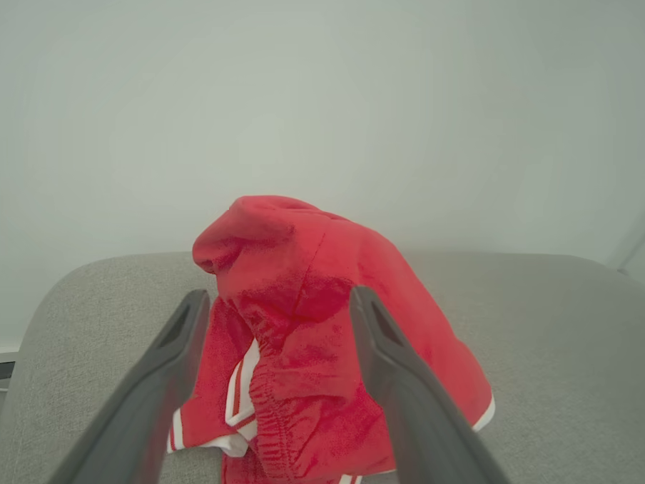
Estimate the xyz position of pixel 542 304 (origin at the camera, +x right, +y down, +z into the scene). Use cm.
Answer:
(25.2, 7.3, 43.6)

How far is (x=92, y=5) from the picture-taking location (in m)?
0.37

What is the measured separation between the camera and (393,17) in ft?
1.76

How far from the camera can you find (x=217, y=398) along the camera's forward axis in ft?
0.61

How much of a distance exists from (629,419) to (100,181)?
63.5 centimetres

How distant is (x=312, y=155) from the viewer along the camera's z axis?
0.60m

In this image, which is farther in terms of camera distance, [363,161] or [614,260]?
[614,260]

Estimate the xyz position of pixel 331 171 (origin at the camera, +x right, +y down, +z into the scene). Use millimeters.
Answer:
(12, -123, 634)

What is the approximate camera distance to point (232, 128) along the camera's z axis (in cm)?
51.6

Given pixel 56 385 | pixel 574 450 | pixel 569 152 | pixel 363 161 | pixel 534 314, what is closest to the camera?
pixel 56 385

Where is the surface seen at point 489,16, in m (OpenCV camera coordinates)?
(0.261, -0.357, 0.608)

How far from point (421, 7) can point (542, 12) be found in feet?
0.82

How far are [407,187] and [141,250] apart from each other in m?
0.51

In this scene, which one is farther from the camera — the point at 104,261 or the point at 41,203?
the point at 41,203

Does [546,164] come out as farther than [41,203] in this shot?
Yes

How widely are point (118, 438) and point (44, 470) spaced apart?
0.20 meters

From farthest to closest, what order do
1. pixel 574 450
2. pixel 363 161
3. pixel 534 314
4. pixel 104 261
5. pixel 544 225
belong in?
pixel 544 225, pixel 363 161, pixel 534 314, pixel 104 261, pixel 574 450

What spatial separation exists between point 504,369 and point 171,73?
495mm

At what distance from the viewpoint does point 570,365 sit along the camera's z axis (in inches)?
13.50

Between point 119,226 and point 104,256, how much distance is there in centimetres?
6.1

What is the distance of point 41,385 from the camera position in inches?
8.63

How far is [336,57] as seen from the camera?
530 millimetres

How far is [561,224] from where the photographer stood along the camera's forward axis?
965 mm
